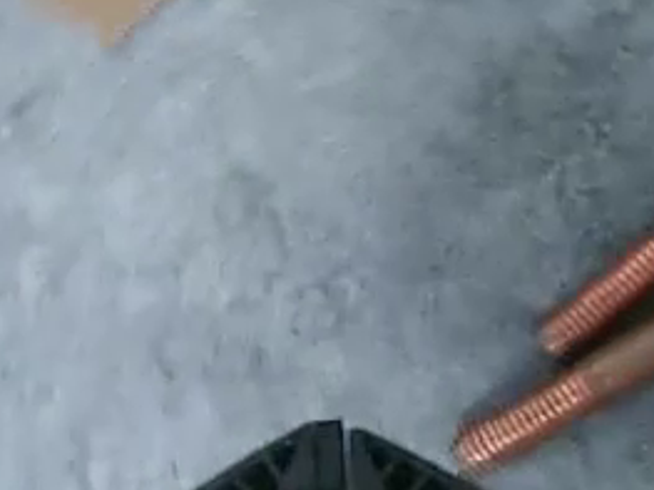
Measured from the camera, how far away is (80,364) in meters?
0.182

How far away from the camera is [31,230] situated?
182 mm

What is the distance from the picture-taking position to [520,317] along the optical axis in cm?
17.6

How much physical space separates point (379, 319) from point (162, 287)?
0.114 feet

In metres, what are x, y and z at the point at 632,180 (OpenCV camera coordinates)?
(0.048, -0.010, 0.174)

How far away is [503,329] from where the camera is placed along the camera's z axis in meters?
0.177

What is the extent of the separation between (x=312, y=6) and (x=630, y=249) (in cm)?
6.2

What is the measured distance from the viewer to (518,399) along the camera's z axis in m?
0.175

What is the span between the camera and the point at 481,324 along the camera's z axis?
0.177 metres

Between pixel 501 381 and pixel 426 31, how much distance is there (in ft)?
0.185

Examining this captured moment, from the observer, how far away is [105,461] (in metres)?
0.182

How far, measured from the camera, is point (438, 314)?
0.177 m

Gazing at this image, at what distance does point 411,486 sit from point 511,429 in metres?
0.062

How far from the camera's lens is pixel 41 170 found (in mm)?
182

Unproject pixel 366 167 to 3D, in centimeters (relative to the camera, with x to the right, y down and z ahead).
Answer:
(0.6, -1.2, 17.8)

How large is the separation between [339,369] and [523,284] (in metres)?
0.032

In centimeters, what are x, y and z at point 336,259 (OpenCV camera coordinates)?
(0.2, 0.2, 17.8)

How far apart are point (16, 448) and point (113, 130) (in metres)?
0.053
